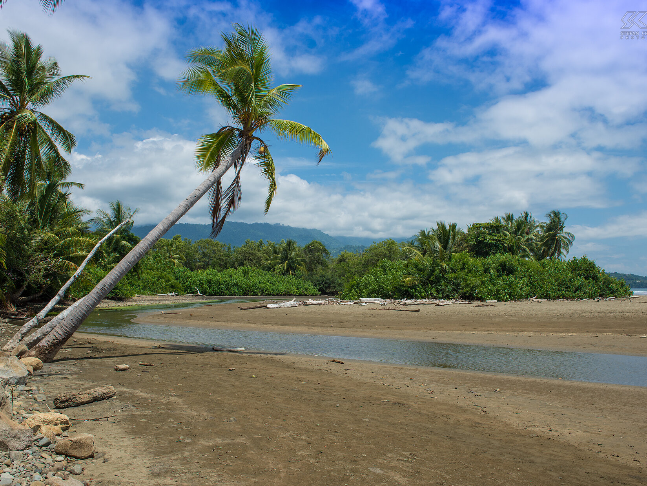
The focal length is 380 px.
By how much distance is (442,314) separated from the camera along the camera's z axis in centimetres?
2021

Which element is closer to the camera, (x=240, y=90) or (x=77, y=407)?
(x=77, y=407)

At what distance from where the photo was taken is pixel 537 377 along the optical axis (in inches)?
341

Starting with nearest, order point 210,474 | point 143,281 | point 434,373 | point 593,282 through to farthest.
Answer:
point 210,474 < point 434,373 < point 593,282 < point 143,281

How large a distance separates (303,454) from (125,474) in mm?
1713

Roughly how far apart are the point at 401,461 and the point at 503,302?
22.6 metres

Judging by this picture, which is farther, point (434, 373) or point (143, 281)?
point (143, 281)

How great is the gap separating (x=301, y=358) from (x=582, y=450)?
279 inches

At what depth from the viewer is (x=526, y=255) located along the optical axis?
45577 mm

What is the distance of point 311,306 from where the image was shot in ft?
85.6

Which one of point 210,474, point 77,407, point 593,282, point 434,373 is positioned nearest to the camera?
point 210,474

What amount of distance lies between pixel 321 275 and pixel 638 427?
51290mm

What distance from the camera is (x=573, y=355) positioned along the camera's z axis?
1132 cm

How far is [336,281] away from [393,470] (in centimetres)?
5220

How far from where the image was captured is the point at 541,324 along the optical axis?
16430 mm

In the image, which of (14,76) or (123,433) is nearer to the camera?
(123,433)

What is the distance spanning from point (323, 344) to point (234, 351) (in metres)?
3.64

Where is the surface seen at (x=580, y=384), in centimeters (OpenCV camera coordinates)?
(546, 300, 799)

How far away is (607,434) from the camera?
523cm

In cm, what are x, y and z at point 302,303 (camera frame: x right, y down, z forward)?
(-150, 435, 2728)

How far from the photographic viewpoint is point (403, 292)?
94.3 ft

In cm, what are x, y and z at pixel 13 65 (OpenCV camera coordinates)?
(-1325, -759, 1612)

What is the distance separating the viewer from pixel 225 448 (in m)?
4.05
